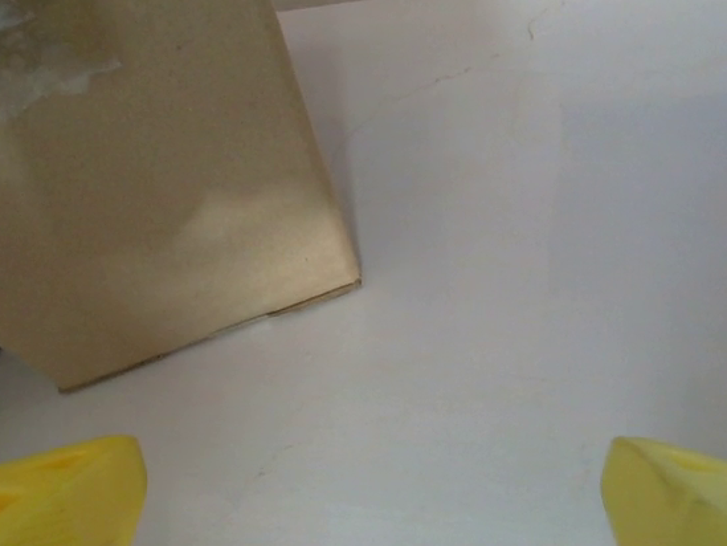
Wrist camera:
[request] Tell me the distance from the viewpoint to pixel 80,374. (in millimetres)
[reply] 204 mm
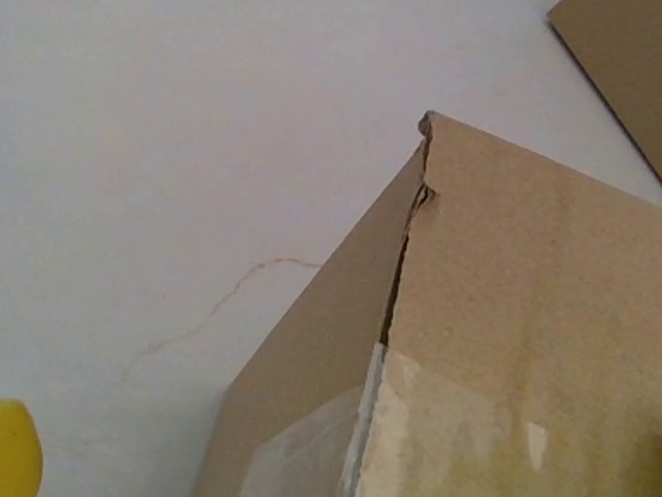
[request] Tell me the distance from the viewpoint to pixel 88,213. (in millimetres)
[reply] 238 mm
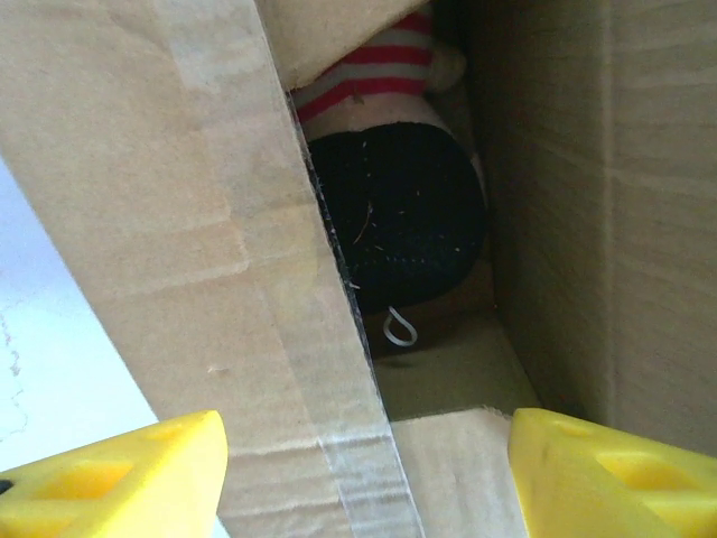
[request] Tell me the distance from the viewpoint to pixel 686,490. (in millimetres)
[reply] 60 mm
